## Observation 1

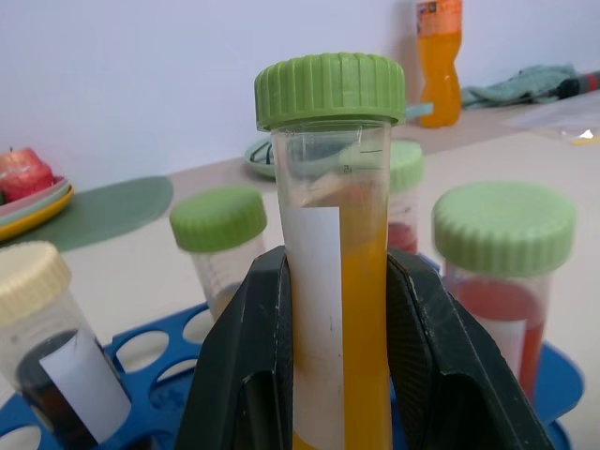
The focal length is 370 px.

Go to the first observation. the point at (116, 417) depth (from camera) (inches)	5.6
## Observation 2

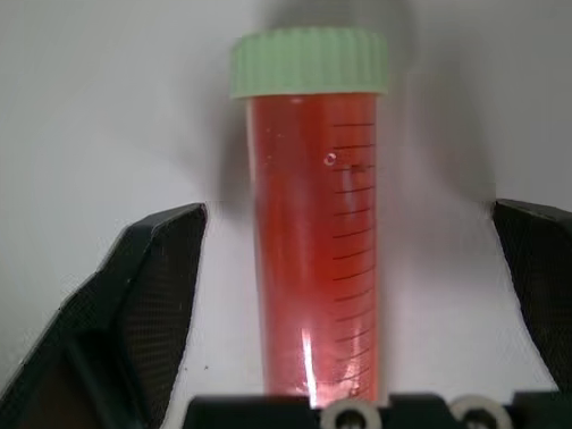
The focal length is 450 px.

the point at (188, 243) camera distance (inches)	3.7
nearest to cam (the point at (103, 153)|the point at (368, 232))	point at (368, 232)
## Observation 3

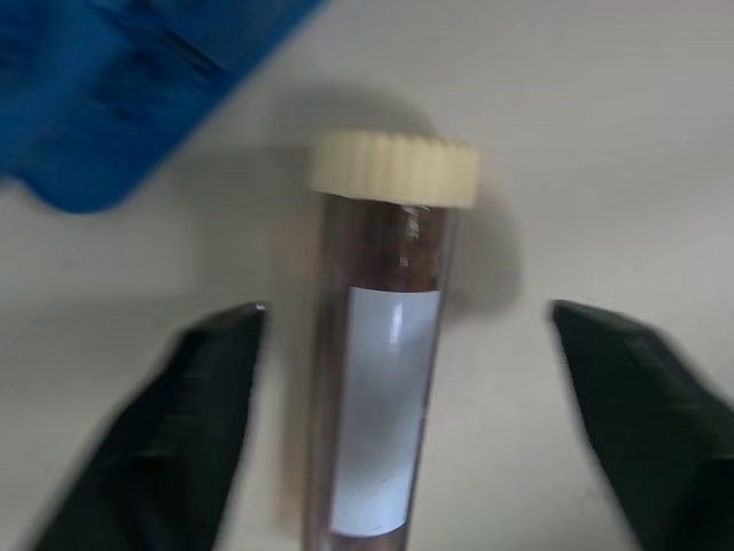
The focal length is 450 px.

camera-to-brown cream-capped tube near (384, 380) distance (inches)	3.8
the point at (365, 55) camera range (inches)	4.2
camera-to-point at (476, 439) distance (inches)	4.7
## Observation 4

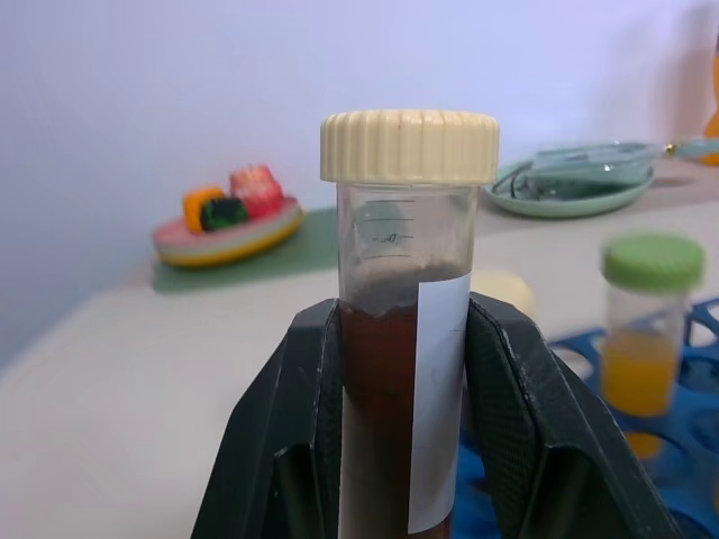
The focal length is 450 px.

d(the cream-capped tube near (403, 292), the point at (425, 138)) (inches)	1.0
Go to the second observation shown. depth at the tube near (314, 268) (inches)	3.6
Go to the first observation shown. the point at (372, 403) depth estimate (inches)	3.5
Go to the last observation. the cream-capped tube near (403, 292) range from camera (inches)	3.1
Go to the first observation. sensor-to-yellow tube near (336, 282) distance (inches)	3.1
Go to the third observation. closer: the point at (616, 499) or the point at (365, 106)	point at (616, 499)
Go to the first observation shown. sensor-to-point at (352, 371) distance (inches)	3.3
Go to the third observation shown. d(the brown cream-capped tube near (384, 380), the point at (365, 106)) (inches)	2.5
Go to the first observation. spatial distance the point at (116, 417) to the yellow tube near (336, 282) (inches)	4.7
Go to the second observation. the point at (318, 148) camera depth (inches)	3.5
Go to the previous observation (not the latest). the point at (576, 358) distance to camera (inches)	3.6
